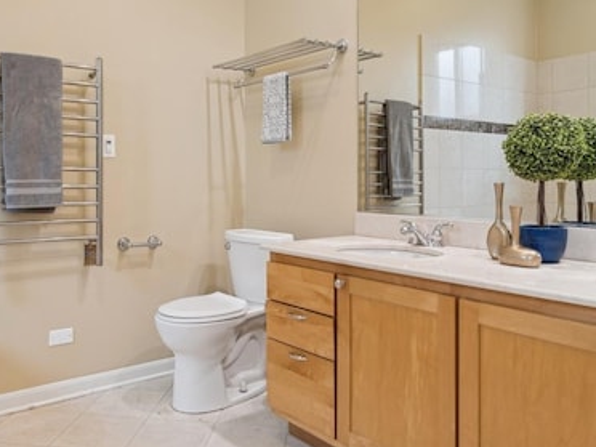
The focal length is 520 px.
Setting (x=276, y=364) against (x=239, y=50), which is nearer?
(x=276, y=364)

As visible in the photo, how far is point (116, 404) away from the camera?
8.09 feet

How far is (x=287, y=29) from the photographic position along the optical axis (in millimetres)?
2808

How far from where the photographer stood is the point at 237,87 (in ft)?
9.97

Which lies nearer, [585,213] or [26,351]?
[585,213]

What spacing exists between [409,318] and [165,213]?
5.35 feet

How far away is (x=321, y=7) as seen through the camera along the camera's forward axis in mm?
2615

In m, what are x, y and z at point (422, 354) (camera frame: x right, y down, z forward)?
(0.35, 0.38, 1.61)

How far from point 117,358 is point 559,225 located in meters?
2.11

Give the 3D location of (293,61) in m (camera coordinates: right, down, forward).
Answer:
(-0.03, -0.87, 2.76)

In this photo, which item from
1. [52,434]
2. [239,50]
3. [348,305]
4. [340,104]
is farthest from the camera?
[239,50]

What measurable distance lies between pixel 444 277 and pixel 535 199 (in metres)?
0.61

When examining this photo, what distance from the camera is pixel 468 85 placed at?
6.84 ft

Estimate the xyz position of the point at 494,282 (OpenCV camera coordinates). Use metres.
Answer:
(0.50, 0.15, 1.43)

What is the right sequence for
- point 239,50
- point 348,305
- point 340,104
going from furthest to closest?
point 239,50, point 340,104, point 348,305

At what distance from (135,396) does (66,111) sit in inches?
57.1

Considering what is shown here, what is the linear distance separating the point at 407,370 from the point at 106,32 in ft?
6.94

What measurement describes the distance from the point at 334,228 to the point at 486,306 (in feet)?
4.07

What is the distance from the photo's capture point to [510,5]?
1.97 meters

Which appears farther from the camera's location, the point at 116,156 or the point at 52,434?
the point at 116,156

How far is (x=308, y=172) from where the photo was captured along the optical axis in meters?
2.74

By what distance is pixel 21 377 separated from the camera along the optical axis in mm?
2359

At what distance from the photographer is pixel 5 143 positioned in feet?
7.00
